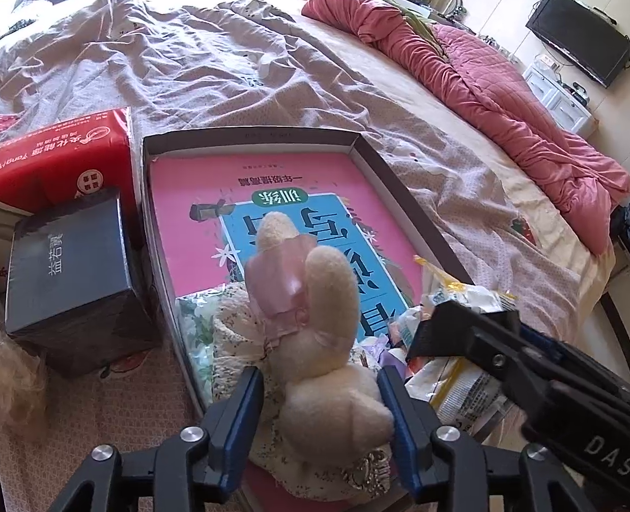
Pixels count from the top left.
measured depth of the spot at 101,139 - 14.1 centimeters
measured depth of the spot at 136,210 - 17.2 centimeters
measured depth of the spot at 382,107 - 45.0 centimeters
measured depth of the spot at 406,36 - 75.8 centimeters
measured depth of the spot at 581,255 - 49.0 centimeters
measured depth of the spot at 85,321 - 11.3 centimeters
